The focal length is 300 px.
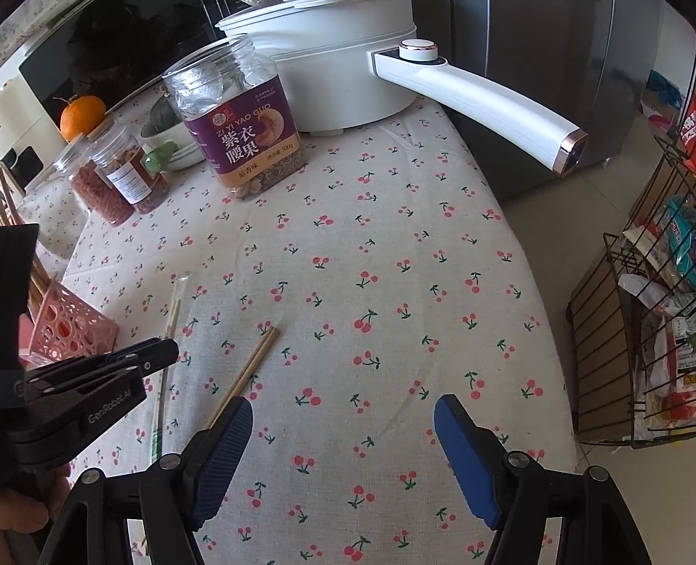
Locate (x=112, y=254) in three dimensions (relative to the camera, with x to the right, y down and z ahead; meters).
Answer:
(-0.309, -0.048, 0.311)

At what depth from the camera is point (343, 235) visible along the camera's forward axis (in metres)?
0.256

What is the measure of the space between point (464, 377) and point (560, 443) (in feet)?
0.279

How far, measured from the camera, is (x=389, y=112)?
319 mm

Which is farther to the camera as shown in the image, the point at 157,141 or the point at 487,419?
the point at 157,141

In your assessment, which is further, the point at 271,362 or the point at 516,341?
the point at 271,362

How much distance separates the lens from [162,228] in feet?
1.019

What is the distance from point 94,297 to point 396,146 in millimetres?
402

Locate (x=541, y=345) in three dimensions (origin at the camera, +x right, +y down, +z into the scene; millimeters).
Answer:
(136, 40, 178)

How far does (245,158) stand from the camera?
0.866 feet

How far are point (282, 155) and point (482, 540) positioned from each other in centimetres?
36.3

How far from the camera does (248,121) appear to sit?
0.782 ft

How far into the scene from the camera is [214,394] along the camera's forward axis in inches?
7.85

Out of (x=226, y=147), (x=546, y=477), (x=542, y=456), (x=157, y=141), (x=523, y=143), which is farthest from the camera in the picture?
(x=157, y=141)

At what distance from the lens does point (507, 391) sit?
167mm

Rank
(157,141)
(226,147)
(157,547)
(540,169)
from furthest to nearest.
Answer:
(540,169), (157,141), (226,147), (157,547)

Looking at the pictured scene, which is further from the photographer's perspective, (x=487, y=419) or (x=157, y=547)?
(x=487, y=419)

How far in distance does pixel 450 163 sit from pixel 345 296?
7.21 inches

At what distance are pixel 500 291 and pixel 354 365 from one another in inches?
4.75

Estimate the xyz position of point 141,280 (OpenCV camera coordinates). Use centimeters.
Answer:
(-22.4, -0.9, 27.6)

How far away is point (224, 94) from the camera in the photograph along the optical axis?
20.7cm

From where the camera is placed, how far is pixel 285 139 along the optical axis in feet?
0.913

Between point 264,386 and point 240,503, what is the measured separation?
88 mm
